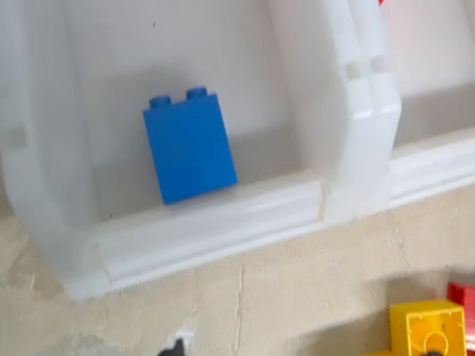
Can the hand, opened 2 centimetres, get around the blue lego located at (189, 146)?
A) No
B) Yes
A
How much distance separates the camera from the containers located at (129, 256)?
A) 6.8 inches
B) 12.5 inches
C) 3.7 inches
A
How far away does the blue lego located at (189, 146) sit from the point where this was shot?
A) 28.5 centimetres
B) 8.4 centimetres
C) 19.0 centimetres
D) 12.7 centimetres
C
